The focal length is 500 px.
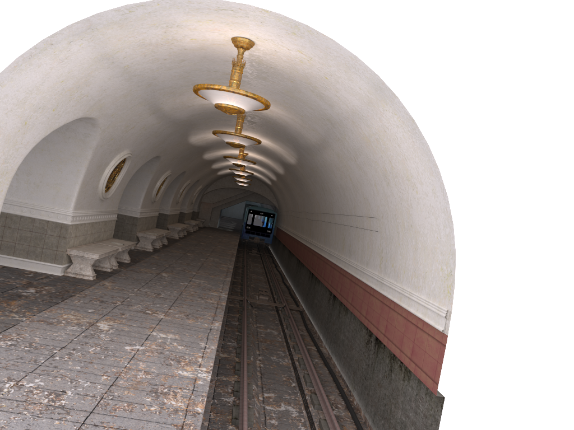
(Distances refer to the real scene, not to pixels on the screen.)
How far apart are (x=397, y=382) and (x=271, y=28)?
4956 millimetres

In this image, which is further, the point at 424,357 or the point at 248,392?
the point at 248,392

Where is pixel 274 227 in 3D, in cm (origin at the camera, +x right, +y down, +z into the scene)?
(-90, 95, 3726)

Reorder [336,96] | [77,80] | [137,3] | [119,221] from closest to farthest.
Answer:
[137,3] → [77,80] → [336,96] → [119,221]

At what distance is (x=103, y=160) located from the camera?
9.87 meters

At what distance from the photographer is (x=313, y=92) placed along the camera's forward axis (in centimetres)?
747

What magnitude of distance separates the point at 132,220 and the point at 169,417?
11664mm

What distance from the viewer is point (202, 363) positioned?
19.3 feet

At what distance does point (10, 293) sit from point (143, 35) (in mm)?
4299

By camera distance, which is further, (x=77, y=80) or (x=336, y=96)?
(x=336, y=96)

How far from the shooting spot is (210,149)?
17.9 metres

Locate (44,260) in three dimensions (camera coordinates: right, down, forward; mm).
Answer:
(-4519, 841, 9266)

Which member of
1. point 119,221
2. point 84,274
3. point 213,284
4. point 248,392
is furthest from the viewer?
point 119,221

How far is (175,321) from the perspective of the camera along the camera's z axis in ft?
25.0

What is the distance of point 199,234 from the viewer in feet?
87.5

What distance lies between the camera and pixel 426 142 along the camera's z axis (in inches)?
213

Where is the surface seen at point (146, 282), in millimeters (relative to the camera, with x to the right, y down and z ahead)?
(-2908, 1393, 10255)

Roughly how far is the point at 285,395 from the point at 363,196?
3.80 m

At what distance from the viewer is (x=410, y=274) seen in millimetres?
6889

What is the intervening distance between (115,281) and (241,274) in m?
12.1

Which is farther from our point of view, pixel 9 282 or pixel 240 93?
pixel 9 282

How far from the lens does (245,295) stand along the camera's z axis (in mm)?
15573

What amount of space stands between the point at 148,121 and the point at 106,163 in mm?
1232
